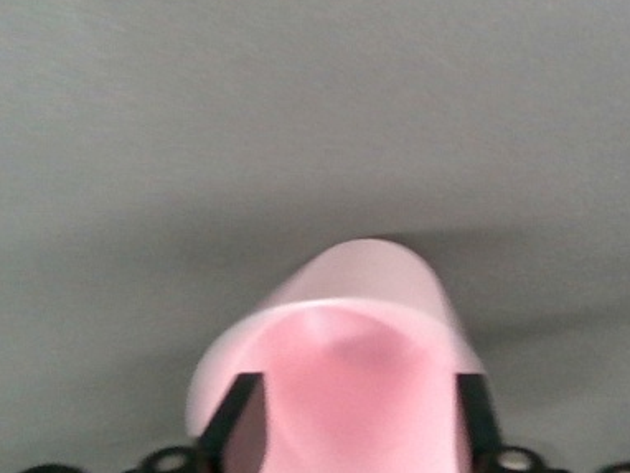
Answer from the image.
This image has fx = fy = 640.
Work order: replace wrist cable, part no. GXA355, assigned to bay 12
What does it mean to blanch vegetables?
Boil them briefly, then cool them in ice water.

depth of the pink cup at (352, 371)
I need it in m. Return JSON.
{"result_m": 0.222}

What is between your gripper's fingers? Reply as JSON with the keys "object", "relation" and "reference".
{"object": "pink cup", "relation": "between", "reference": "gripper fingers"}

In terms of depth, which comes first from the camera: point (559, 454) or point (432, 104)? Return JSON.
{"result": "point (432, 104)"}

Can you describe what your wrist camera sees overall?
A pink cup with its open end facing the camera is at the bottom of the view, with dark gripper fingers on either side of it. Behind it is a plain grey surface with soft shadows, and the picture is a little blurry.

Does point (274, 460) appear closer to the camera than point (129, 25) in this picture? Return JSON.
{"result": true}

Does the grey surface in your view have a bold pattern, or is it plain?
The grey surface is plain, with only soft shadows across it.

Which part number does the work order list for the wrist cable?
GXA355

